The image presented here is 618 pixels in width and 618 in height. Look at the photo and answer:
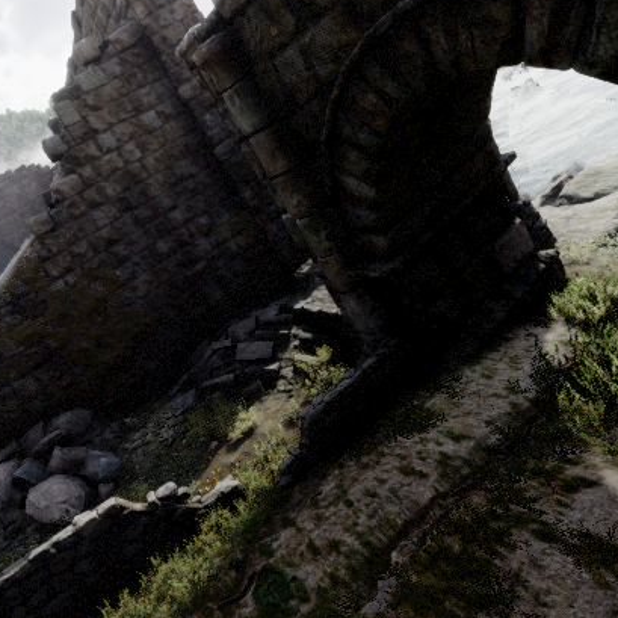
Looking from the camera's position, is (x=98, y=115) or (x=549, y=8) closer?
(x=549, y=8)

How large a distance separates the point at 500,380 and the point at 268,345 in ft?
14.6

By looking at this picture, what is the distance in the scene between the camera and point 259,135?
19.7 ft

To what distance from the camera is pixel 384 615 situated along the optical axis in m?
3.81

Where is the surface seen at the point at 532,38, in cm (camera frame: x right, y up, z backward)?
(157, 192, -332)

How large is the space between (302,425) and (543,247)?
6.74 metres

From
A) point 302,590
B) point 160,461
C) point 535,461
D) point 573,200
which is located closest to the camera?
point 302,590

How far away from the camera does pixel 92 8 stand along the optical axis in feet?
37.2

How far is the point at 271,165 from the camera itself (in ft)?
20.4

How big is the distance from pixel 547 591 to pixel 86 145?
1003 cm

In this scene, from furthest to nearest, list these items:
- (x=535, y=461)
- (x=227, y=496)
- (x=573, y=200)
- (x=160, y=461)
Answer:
(x=573, y=200), (x=160, y=461), (x=227, y=496), (x=535, y=461)

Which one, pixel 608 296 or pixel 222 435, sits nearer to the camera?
pixel 608 296

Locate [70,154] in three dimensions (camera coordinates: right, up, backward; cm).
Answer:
(-484, 313, -934)

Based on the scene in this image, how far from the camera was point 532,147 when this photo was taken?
22.5 metres

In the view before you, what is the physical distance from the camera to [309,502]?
5399 mm

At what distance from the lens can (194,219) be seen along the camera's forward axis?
1067cm

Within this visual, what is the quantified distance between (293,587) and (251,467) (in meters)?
2.30

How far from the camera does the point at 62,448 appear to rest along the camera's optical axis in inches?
325

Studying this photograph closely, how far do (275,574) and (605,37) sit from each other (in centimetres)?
504

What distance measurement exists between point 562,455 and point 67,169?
9.56 meters

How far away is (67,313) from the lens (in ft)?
31.8

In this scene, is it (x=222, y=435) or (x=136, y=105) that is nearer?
(x=222, y=435)

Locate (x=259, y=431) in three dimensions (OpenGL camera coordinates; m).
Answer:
(-0.80, -1.87, -7.68)
